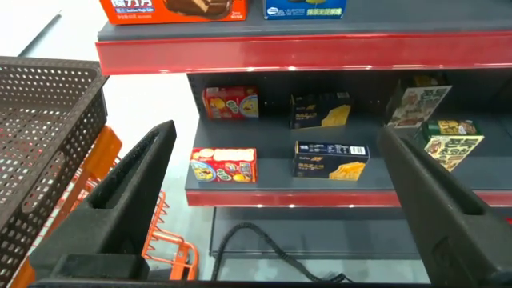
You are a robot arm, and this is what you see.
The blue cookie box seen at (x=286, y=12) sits 31 cm from the camera.
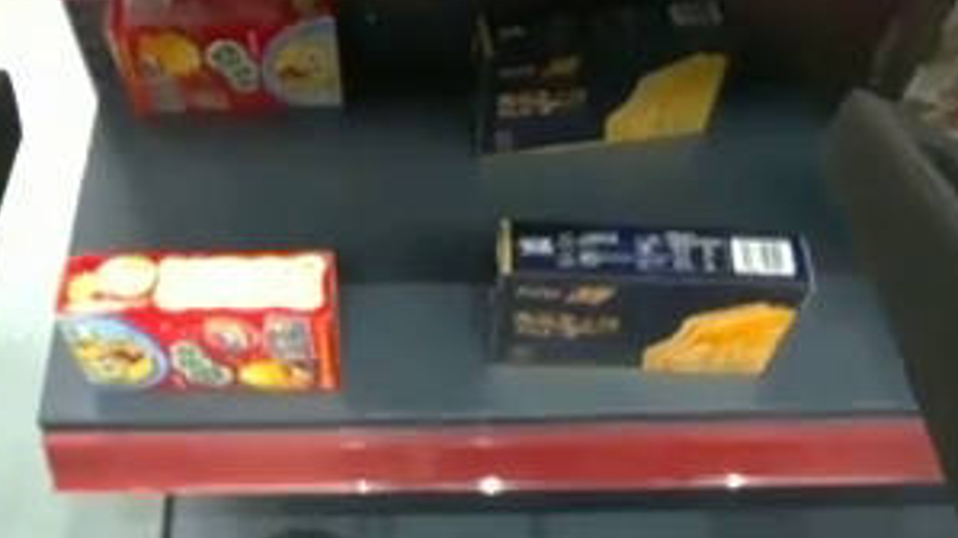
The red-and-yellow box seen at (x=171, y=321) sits 57 cm from the camera.
